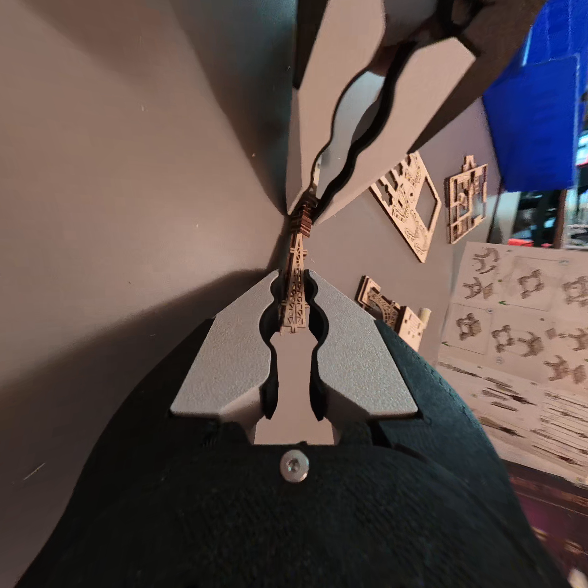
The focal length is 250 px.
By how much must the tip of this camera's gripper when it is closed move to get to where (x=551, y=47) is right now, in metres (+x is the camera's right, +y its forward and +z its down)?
(0.470, 0.298, -0.436)

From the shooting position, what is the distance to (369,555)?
0.129 feet

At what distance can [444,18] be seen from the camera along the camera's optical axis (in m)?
0.100

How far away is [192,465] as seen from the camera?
49mm

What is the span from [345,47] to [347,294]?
153 millimetres

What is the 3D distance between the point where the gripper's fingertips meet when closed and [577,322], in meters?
0.391

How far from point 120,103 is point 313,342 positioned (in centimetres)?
17.1

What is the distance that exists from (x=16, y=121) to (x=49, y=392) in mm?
98

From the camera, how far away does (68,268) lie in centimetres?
9.7

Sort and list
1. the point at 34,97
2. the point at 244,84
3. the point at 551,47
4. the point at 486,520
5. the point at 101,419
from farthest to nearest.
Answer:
1. the point at 551,47
2. the point at 244,84
3. the point at 101,419
4. the point at 34,97
5. the point at 486,520

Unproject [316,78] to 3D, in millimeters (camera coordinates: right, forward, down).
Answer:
(10, 107, -94)

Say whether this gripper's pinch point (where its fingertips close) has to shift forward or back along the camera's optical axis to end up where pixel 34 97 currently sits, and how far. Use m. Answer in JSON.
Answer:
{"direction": "back", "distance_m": 0.066}

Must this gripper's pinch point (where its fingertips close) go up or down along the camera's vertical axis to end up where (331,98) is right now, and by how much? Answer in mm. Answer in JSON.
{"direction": "up", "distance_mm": 74}

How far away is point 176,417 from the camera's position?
0.062 m

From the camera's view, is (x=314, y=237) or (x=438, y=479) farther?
(x=314, y=237)

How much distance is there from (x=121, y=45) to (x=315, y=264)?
0.475ft

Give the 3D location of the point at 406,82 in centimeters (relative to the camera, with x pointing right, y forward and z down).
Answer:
(5.0, 10.9, -9.3)

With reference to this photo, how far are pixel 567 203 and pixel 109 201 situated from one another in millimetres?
2254

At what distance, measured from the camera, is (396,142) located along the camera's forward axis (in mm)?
124

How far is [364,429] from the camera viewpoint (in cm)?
5.9

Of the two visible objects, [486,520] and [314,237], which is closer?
[486,520]

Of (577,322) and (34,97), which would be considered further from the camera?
(577,322)

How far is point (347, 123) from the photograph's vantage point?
0.195 meters

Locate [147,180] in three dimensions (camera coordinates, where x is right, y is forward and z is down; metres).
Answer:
(-0.066, 0.111, -0.051)

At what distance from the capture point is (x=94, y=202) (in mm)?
100

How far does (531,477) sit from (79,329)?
1.397 feet

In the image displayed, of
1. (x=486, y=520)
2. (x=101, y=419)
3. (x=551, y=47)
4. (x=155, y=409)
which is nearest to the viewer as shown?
(x=486, y=520)
